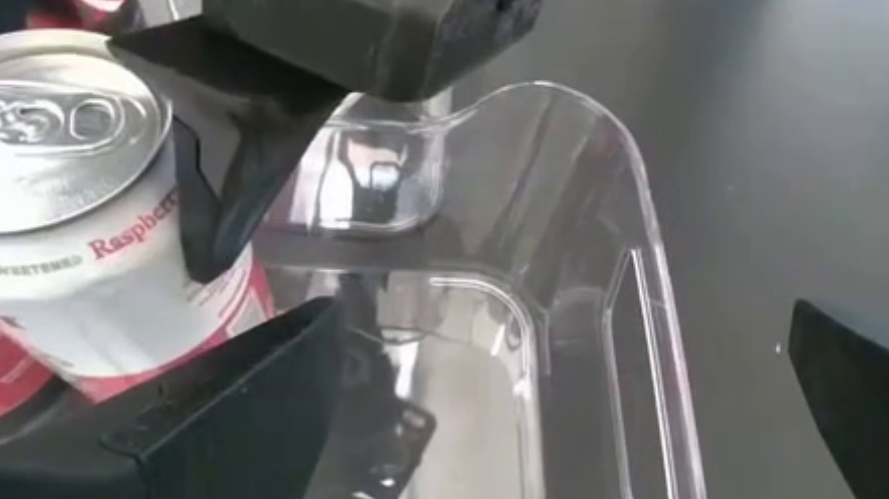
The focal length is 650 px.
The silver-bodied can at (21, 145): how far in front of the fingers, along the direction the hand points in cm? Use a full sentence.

Projected onto the approach axis, the distance from the fingertips to the silver-bodied can at (21, 145) comes to 3.4 cm.

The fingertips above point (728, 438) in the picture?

Yes.

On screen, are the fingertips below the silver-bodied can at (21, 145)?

Yes.

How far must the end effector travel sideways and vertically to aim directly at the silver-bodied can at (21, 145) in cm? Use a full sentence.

The horizontal and vertical correction to target the silver-bodied can at (21, 145) is 11.3 cm left and 2.4 cm up.

